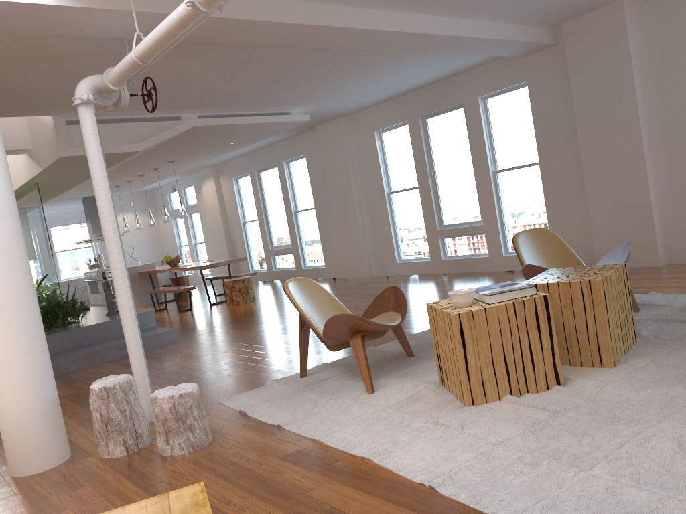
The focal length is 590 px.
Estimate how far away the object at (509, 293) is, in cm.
338.0
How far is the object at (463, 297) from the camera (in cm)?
330.0
